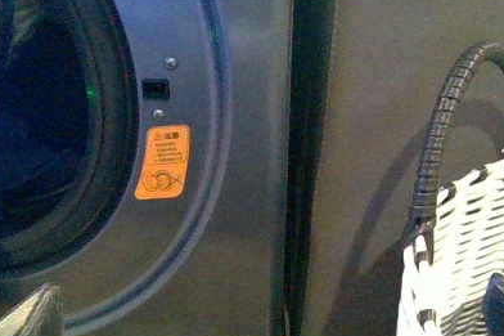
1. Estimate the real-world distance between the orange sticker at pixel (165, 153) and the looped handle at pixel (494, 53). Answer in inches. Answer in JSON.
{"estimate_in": 8.5}
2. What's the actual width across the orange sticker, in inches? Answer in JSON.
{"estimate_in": 1.2}
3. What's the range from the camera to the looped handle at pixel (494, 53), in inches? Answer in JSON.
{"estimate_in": 10.7}
